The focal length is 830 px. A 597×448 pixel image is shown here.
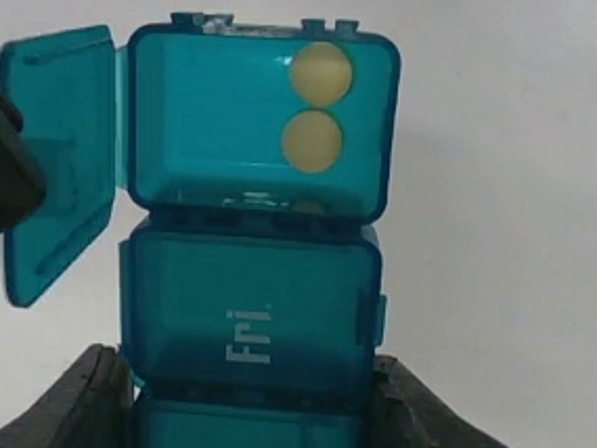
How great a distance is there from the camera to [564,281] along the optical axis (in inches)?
8.53

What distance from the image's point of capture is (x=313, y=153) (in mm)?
118

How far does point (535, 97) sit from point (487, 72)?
0.53 inches

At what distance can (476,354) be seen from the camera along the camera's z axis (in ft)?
0.767

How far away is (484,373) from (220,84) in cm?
14.7

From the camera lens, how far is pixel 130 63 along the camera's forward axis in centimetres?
11.8

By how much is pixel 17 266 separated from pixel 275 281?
1.43 inches

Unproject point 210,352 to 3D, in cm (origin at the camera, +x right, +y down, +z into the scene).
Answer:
(-1.4, 2.0, 12.5)

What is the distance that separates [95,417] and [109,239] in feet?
0.603

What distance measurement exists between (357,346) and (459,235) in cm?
11.0

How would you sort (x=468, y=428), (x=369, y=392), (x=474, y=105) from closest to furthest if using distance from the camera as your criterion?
(x=468, y=428)
(x=369, y=392)
(x=474, y=105)

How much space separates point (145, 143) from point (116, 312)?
7.31 inches

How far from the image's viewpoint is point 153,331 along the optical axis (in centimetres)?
12.5

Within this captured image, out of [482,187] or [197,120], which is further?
[482,187]

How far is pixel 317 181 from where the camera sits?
0.119 meters

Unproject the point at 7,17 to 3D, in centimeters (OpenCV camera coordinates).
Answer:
(-9.9, -7.0, 28.0)

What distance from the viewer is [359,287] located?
0.121 m

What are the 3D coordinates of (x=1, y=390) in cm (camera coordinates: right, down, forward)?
(-12.5, 7.0, 33.9)

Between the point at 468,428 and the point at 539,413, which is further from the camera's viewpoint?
the point at 539,413

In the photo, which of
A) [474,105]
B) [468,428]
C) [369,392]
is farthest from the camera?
[474,105]

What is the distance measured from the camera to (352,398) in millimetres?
126

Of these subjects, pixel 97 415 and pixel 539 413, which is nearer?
pixel 97 415

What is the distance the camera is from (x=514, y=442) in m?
0.236
